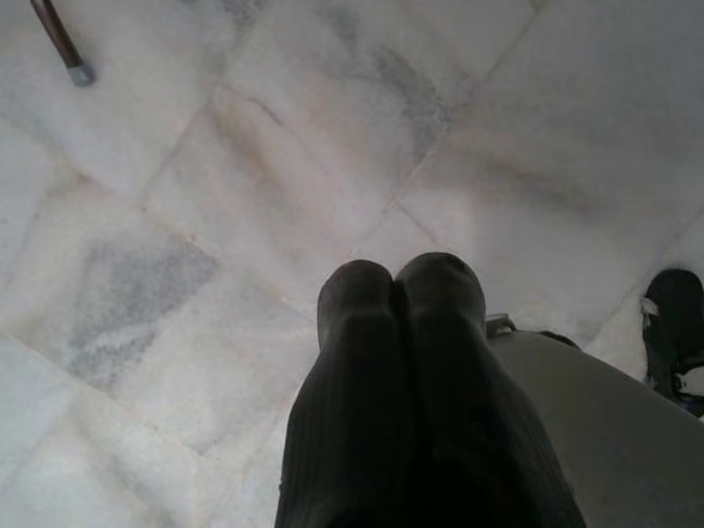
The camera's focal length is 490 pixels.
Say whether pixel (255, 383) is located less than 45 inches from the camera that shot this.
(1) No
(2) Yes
2

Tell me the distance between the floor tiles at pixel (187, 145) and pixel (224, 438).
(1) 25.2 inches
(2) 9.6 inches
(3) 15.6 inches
3

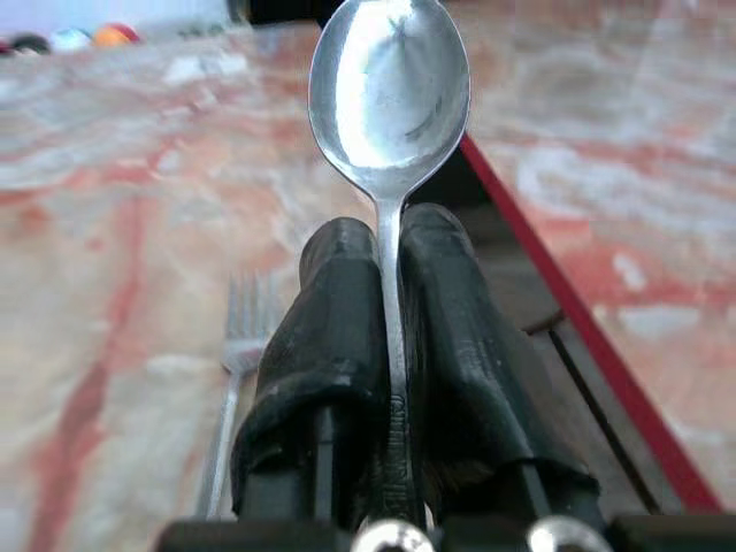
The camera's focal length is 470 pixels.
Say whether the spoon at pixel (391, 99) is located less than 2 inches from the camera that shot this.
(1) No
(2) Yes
1

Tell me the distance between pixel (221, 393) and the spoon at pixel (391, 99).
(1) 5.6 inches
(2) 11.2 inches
1

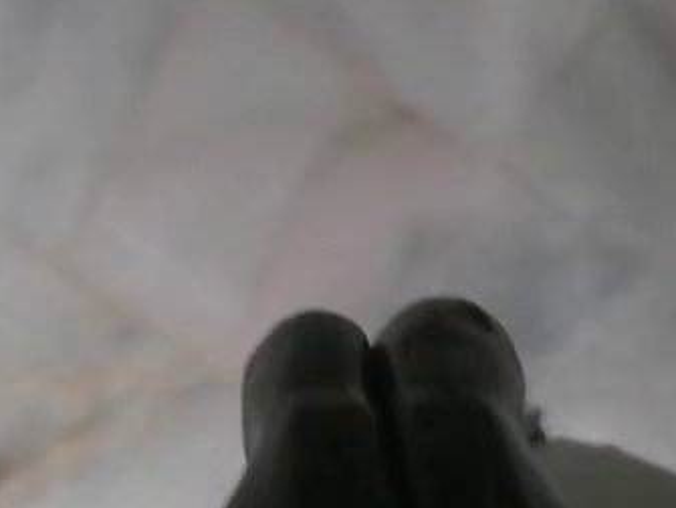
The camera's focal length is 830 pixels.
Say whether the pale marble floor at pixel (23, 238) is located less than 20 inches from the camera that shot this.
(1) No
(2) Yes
1

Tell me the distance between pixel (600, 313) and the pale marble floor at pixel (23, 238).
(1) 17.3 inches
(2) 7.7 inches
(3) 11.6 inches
1

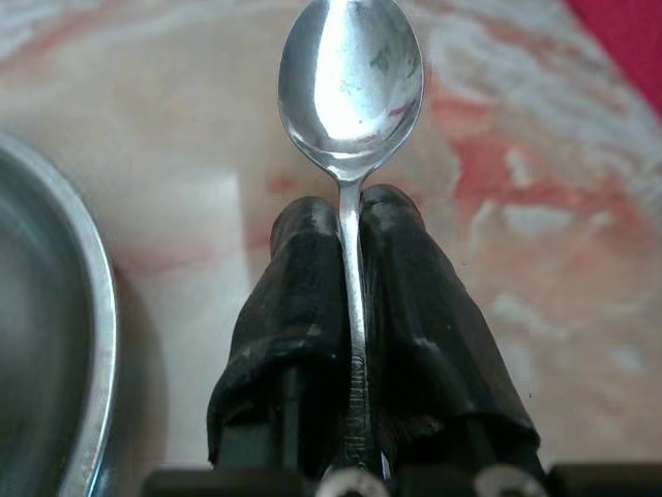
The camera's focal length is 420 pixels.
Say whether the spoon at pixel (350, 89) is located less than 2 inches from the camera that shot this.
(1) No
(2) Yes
1

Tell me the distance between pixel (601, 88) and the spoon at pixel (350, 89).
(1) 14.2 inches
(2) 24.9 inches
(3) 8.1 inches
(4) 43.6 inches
3

